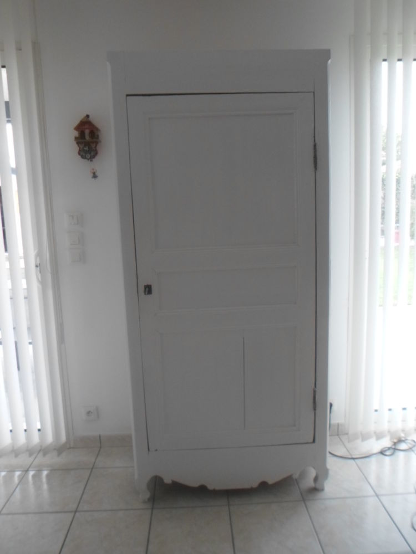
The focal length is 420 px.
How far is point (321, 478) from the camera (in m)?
1.91
